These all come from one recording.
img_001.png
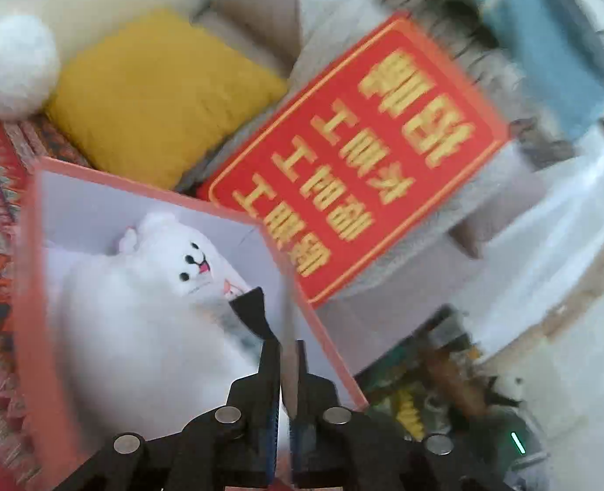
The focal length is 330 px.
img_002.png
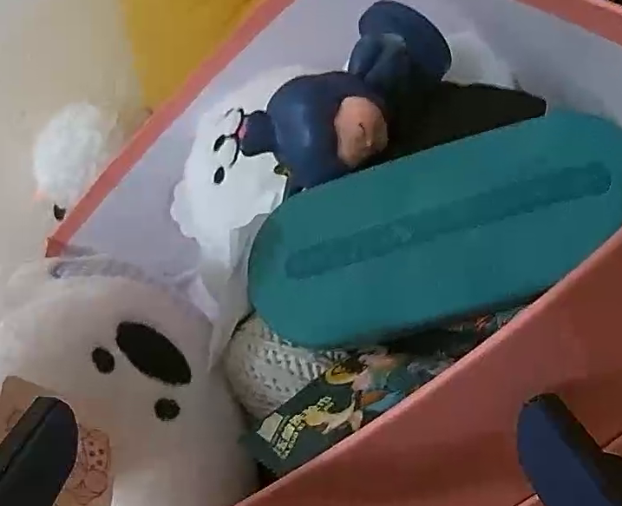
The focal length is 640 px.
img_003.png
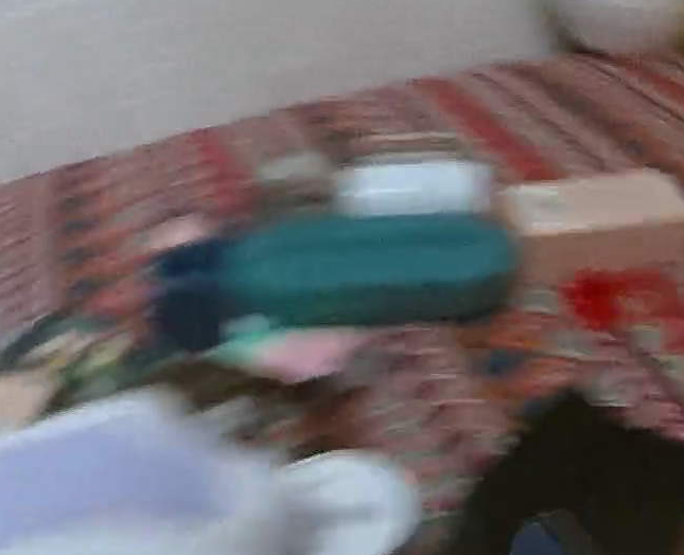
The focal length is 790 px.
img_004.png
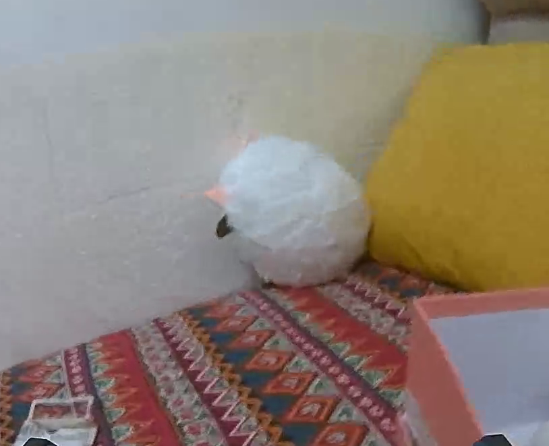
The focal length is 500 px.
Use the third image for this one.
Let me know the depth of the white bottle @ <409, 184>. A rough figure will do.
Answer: 459mm
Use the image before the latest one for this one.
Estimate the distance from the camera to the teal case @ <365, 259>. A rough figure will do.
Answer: 426mm
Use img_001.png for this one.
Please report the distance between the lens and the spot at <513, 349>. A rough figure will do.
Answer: 1355mm
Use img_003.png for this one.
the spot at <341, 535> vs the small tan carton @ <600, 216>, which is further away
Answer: the small tan carton @ <600, 216>
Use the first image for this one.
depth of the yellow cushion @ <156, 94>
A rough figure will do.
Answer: 463mm
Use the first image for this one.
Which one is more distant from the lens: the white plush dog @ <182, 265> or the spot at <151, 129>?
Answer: the spot at <151, 129>
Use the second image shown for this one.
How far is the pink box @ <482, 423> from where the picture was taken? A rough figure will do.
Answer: 119mm
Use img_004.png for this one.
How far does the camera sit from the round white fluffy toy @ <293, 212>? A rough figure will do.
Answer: 546mm
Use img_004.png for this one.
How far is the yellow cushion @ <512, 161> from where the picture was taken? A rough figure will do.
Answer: 495mm
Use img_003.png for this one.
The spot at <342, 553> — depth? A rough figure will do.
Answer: 298mm
